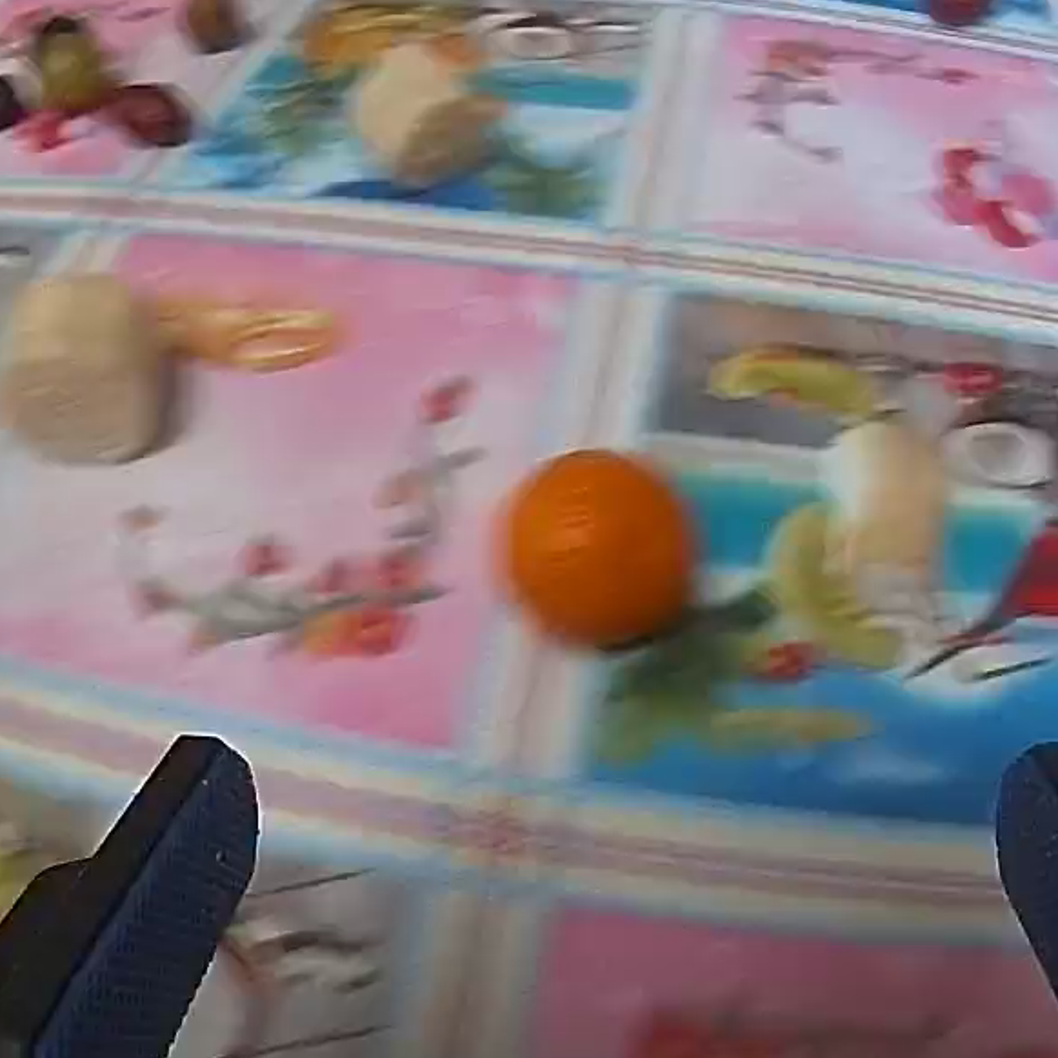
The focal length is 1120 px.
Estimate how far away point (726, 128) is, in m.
0.316
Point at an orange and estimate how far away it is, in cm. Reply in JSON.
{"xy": [598, 537], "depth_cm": 18.8}
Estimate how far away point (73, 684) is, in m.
0.196
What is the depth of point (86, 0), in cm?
37.8
